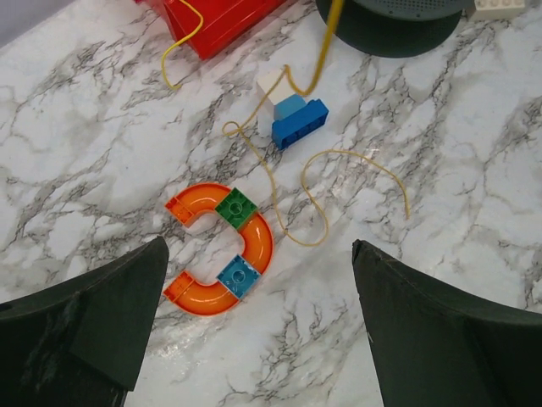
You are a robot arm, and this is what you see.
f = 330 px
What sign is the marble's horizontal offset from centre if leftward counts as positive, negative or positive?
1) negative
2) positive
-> 2) positive
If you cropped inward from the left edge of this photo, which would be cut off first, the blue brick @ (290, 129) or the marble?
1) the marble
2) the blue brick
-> 1) the marble
